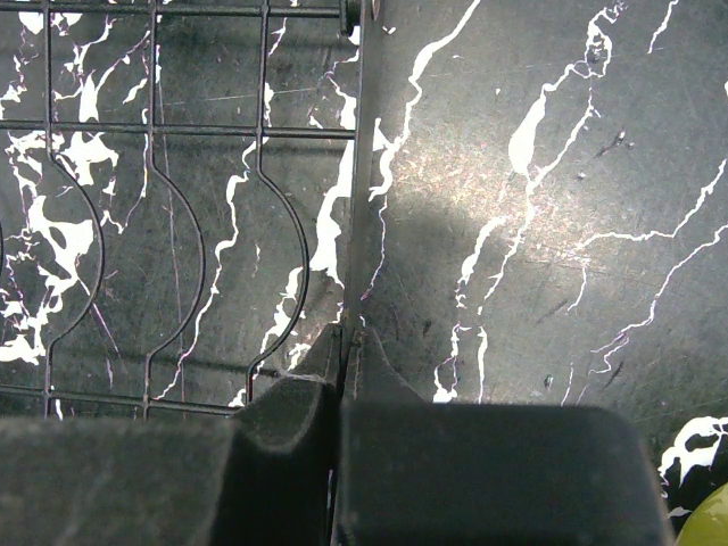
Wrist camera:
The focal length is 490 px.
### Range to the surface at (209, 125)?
Maybe 0.180 meters.

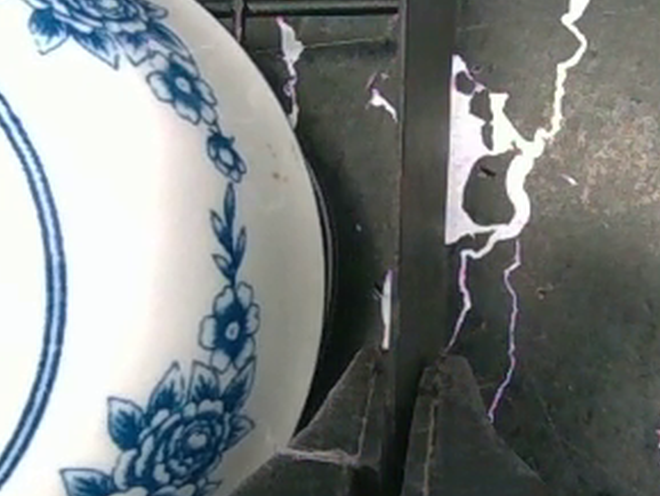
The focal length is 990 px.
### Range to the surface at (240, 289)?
Maybe 0.137 meters.

